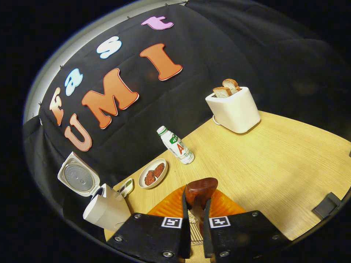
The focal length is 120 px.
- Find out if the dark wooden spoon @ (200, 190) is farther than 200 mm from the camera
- No
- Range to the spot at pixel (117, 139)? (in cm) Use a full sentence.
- In camera coordinates, the spot at pixel (117, 139) has a depth of 77.1 cm.
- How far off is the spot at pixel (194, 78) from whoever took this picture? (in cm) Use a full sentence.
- Relative to the camera, the spot at pixel (194, 78) sits at a depth of 70.0 cm.
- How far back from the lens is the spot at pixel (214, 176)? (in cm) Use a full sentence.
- The spot at pixel (214, 176) appears at a camera distance of 31.1 cm.
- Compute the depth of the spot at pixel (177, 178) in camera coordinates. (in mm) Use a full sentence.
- Relative to the camera, the spot at pixel (177, 178) sits at a depth of 425 mm.
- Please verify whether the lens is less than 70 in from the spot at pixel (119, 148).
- Yes
